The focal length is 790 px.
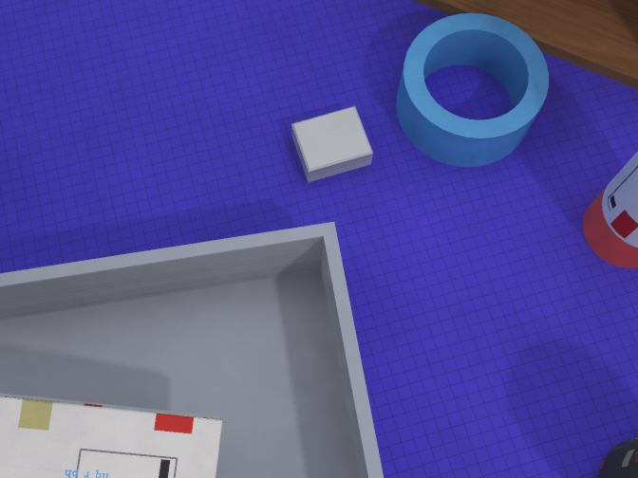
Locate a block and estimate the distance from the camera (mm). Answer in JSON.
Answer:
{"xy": [331, 144], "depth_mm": 586}

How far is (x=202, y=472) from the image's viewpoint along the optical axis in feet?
1.466

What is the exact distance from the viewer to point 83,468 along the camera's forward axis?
16.98 inches

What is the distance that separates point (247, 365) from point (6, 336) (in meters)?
0.174

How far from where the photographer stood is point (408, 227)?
0.589 metres

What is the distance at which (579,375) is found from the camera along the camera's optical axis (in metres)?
0.554

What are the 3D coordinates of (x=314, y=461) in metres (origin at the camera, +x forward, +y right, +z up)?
(0.527, -0.003, -0.149)

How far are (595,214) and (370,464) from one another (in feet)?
0.809

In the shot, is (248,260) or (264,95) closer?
(248,260)

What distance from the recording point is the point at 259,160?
1.986 ft

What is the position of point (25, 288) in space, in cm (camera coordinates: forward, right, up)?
(50.2, -19.0, -3.2)

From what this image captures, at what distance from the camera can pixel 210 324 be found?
0.558 meters

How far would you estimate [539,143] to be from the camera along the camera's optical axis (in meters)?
0.615

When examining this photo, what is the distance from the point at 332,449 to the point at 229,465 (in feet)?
0.230

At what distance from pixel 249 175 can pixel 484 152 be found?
176mm

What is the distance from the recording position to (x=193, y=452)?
17.59 inches

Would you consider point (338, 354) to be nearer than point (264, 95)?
Yes
